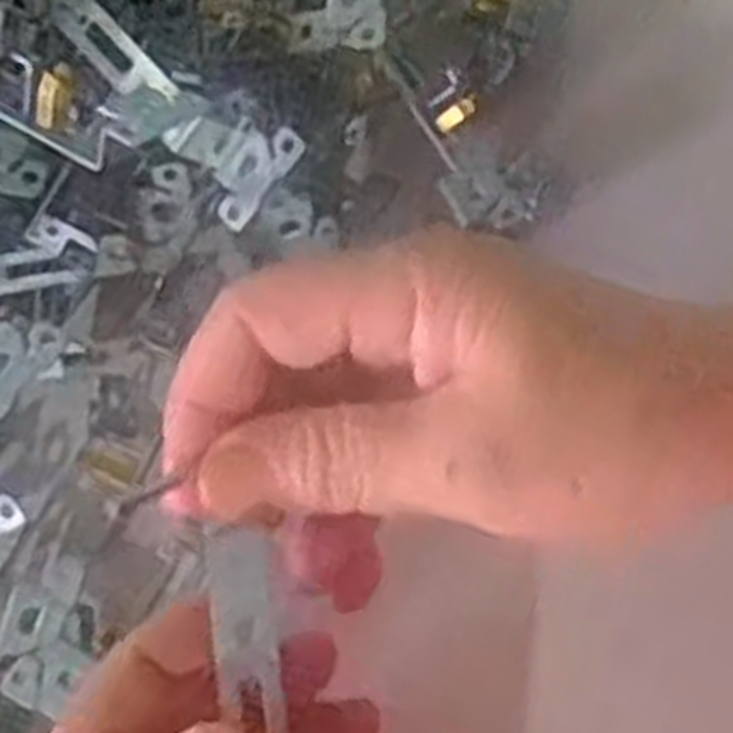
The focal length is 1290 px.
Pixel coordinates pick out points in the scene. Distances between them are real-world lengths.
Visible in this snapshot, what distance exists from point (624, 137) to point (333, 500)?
0.638ft

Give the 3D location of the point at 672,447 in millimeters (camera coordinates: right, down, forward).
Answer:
(67, 18, 281)

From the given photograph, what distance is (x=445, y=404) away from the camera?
288 mm

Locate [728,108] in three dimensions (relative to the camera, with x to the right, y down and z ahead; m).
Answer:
(0.125, -0.089, 0.427)

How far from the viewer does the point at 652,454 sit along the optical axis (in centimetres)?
28.1

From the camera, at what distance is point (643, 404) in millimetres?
282

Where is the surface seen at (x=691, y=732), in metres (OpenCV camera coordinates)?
(0.090, 0.100, 0.359)

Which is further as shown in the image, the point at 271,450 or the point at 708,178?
the point at 708,178

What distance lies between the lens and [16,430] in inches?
16.76

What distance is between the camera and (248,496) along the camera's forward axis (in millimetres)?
301

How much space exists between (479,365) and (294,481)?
50 mm

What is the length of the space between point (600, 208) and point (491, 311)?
0.152 metres

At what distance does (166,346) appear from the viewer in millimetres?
427

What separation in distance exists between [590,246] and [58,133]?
171 millimetres

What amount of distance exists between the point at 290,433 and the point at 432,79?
17.0cm

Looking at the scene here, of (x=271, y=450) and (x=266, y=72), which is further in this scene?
(x=266, y=72)

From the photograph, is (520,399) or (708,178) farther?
(708,178)

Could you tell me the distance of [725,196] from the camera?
16.67 inches

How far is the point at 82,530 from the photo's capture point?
0.409m

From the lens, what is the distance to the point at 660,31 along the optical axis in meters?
0.436
